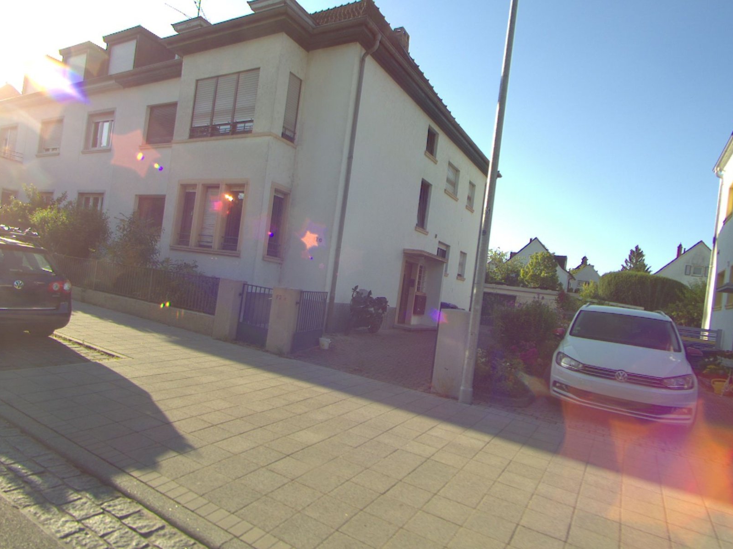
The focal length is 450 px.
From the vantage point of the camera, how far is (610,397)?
5996 mm

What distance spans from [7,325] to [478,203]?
18.9 meters

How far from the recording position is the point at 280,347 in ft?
26.6

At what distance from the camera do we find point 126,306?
10489 millimetres

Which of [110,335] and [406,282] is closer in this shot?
[110,335]

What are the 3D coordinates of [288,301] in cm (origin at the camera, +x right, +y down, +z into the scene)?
(-141, 47, 810)

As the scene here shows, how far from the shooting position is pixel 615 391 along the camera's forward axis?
5.98m

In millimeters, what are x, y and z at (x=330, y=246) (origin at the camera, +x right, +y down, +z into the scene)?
(-901, -681, 11431)

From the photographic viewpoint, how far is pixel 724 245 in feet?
50.5

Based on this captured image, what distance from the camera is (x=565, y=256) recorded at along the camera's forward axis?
65333 mm

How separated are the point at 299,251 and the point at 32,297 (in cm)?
656

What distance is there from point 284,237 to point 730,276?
1329 cm

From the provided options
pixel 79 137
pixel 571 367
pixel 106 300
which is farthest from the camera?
pixel 79 137

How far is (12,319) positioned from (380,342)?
7671 mm

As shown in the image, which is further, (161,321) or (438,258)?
(438,258)

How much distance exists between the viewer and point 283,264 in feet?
39.7

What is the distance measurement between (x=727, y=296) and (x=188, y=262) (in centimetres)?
1593

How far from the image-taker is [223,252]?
11.7 m

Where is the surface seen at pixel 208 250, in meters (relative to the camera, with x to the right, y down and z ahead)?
(-4.24, -0.61, 12.02)

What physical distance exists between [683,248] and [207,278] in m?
70.2

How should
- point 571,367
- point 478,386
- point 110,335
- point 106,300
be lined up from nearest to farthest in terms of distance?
point 571,367 < point 478,386 < point 110,335 < point 106,300

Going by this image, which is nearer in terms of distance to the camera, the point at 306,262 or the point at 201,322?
the point at 201,322

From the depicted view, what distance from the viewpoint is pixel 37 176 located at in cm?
1938
